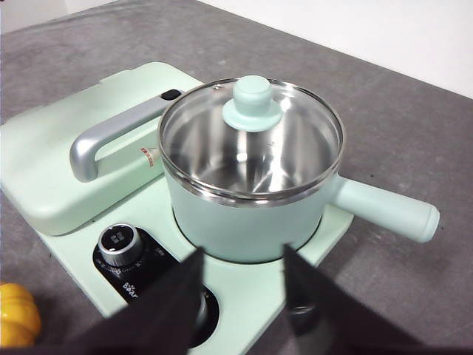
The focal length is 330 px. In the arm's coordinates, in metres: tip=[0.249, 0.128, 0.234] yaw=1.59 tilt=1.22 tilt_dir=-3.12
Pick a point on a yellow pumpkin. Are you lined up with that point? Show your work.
Yellow pumpkin: at (20, 325)
Going straight down, the gripper lands: below the image
Error right in the image ≈ -0.180 m
Error up in the image ≈ 0.048 m
Image right, in the arm's axes = (cos(yaw), sin(yaw)) = (cos(1.59), sin(1.59)) = (-0.019, 1.000)
Image up, in the arm's axes = (-sin(yaw), cos(yaw)) = (-1.000, -0.019)
Move = error right × image right + error up × image up = -0.180 × (-0.019, 1.000) + 0.048 × (-1.000, -0.019) = (-0.045, -0.181) m
Goal = tip + move = (0.249, 0.128) + (-0.045, -0.181) = (0.204, -0.053) m
Length of the move = √((-0.045)² + (-0.181)²) = 0.187 m
Lined up (within 0.02 m)? 0.187 ≥ 0.02, so no
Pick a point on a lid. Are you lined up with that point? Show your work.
Lid: at (239, 125)
Going straight down, the gripper lands: below the image
Error right in the image ≈ -0.003 m
Error up in the image ≈ 0.150 m
Image right, in the arm's axes = (cos(yaw), sin(yaw)) = (cos(1.59), sin(1.59)) = (-0.019, 1.000)
Image up, in the arm's axes = (-sin(yaw), cos(yaw)) = (-1.000, -0.019)
Move = error right × image right + error up × image up = -0.003 × (-0.019, 1.000) + 0.150 × (-1.000, -0.019) = (-0.150, -0.006) m
Goal = tip + move = (0.249, 0.128) + (-0.150, -0.006) = (0.099, 0.122) m
Length of the move = √((-0.150)² + (-0.006)²) = 0.150 m
Lined up (within 0.02 m)? 0.150 ≥ 0.02, so no
